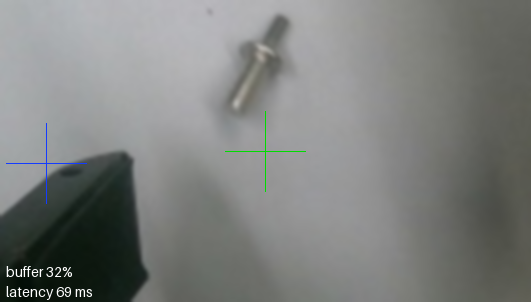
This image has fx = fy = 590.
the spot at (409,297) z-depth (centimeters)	12
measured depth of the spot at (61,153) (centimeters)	12
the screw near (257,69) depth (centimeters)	11
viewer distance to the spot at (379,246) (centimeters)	11
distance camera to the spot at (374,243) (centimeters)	11
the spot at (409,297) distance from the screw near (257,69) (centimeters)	5
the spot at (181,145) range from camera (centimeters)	12
